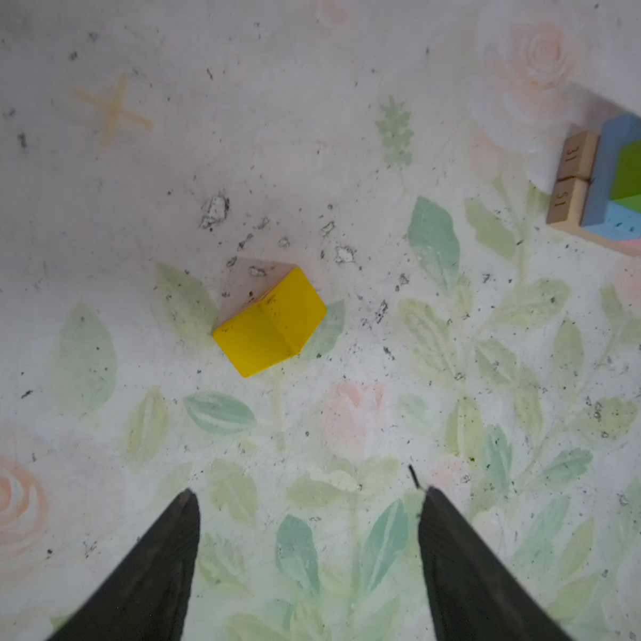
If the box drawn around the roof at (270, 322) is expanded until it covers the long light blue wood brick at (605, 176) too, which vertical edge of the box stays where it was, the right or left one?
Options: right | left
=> left
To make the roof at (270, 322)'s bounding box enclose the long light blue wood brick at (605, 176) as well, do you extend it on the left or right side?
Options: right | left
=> right
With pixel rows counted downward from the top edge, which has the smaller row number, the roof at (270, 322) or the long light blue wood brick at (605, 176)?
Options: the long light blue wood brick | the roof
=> the long light blue wood brick
